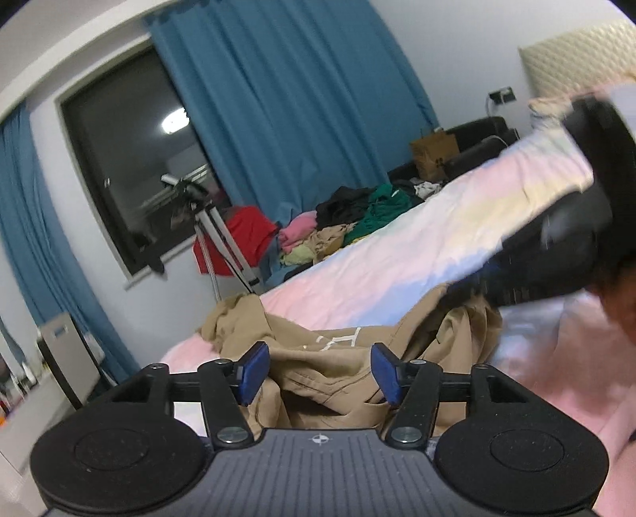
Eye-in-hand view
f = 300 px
Q1. What's the spatial distance between the pastel bed seen at <438, 246> and point <517, 160>, in centimetres?
A1. roughly 52.1 centimeters

Q2. Figure out whether the tripod seen at <215, 239> or the pastel bed seen at <438, 246> is nearer the camera.
A2. That would be the pastel bed.

Q3. If I drew a straight line from point <105, 384> to the tripod seen at <215, 239>, how long would it be, in centimetres?
A3. approx 94.6 centimeters

Q4. Depth ordering question: point <352, 135> in front of point <520, 207> relative to the camera? Reply YES or NO.
A4. NO

Q5. Could you estimate how far point <517, 160> is from the camera, in centimetres?
A5. Estimated at 71.7 centimeters.

Q6. Which of the two, point <68, 251> or point <105, 384>, is further from the camera?
A6. Point <68, 251> is deeper.

